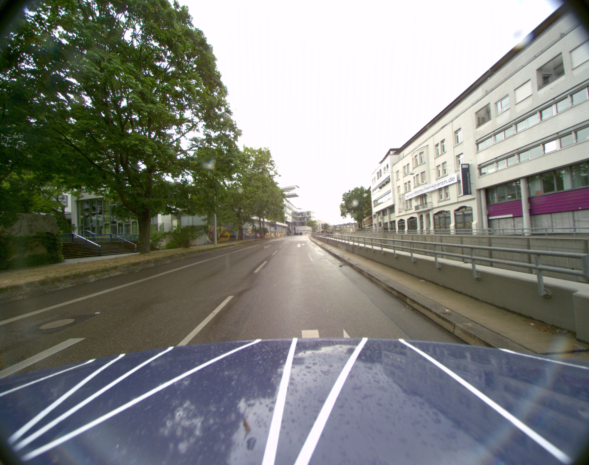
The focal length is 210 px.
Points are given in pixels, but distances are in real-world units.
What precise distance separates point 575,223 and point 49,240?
4092 cm

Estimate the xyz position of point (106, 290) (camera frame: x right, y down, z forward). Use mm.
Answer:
(-6301, 1833, 6874)

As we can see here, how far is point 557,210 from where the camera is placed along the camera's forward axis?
60.9ft

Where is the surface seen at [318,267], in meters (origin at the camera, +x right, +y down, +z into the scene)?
(1.03, 1.48, 9.30)

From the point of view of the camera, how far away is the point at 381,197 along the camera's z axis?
177 ft

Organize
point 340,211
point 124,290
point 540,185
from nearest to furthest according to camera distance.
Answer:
point 124,290
point 540,185
point 340,211

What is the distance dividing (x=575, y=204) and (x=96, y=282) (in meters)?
32.7

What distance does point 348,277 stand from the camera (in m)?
7.30

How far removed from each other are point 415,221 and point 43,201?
157ft

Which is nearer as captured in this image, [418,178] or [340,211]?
[418,178]

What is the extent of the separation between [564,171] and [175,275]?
31.3 meters

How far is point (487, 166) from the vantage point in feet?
79.4

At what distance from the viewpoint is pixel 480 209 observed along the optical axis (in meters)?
25.5

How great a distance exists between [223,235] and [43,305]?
109 feet

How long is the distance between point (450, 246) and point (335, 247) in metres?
8.31

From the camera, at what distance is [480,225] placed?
25.5 m

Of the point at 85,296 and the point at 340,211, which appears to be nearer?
the point at 85,296

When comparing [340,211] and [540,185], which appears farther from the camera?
[340,211]

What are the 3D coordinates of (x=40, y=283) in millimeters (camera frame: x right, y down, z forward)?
(-8332, 1576, 6755)

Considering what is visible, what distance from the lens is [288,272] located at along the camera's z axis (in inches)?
334

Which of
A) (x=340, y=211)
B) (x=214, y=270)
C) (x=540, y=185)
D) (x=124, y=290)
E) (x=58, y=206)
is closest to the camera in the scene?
(x=124, y=290)

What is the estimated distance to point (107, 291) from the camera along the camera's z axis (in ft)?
21.9

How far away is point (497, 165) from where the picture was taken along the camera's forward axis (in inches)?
904
